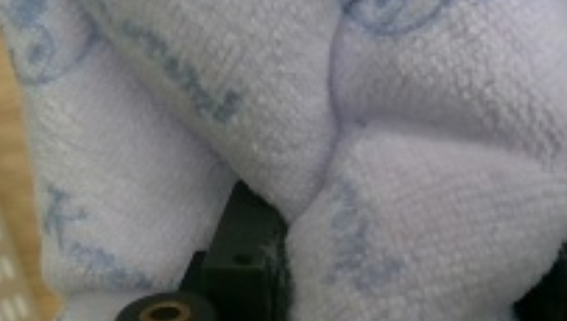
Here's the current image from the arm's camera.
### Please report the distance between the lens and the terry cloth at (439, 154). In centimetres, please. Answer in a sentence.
The terry cloth at (439, 154) lies at roughly 7.4 cm from the camera.

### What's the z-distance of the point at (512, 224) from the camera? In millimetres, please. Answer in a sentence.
Along the camera's viewing axis, the point at (512, 224) is 70 mm out.

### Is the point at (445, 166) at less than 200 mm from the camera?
yes

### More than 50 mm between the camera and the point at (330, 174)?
yes

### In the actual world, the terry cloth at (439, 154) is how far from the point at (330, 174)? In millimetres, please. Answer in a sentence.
Taking depth into account, the terry cloth at (439, 154) and the point at (330, 174) are 16 mm apart.

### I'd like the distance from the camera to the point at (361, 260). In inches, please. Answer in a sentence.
Measured from the camera, the point at (361, 260) is 2.9 in away.

